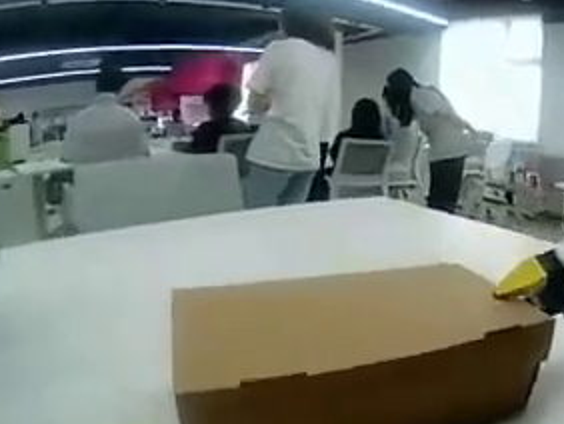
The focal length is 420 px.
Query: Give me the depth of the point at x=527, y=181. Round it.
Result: approximately 441 cm
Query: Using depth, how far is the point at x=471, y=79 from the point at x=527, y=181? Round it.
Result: approximately 170 cm
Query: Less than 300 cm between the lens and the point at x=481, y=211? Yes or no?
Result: no
